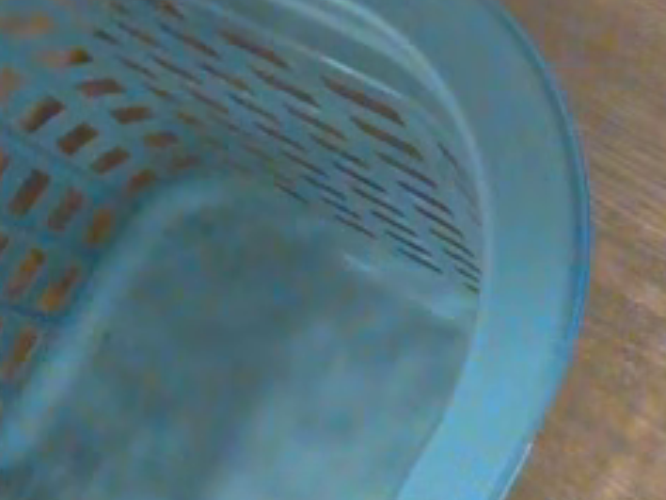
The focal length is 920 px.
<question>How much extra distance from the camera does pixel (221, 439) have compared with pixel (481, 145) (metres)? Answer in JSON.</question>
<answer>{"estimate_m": 0.288}</answer>
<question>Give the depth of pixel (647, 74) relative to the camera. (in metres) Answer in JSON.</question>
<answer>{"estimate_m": 0.447}</answer>
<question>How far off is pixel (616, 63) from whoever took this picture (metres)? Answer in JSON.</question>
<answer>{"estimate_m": 0.454}</answer>
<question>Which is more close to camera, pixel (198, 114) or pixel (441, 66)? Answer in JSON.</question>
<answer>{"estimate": "pixel (441, 66)"}</answer>
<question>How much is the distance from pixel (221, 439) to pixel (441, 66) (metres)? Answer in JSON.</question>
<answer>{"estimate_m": 0.315}</answer>
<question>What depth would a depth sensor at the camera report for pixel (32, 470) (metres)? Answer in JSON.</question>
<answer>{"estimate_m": 0.485}</answer>
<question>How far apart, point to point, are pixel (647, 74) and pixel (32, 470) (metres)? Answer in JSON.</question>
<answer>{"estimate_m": 0.359}</answer>
